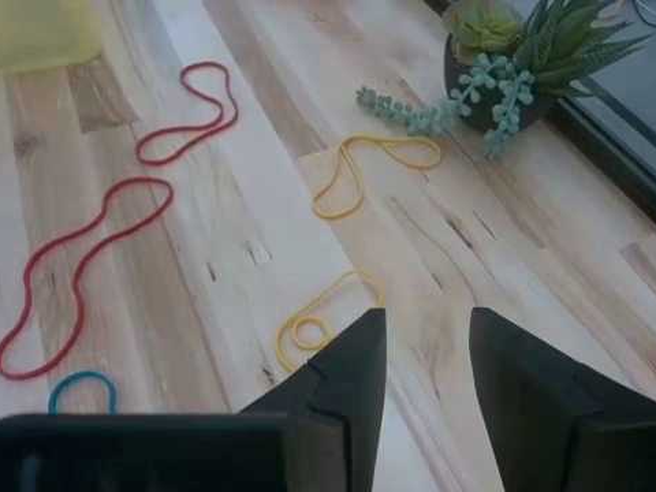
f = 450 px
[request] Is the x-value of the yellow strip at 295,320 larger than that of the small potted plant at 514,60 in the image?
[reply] no
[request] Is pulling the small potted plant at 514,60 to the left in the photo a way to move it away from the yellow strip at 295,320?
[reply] no
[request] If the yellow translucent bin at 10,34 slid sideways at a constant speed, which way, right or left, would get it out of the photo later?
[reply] right
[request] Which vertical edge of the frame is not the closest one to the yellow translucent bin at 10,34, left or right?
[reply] right
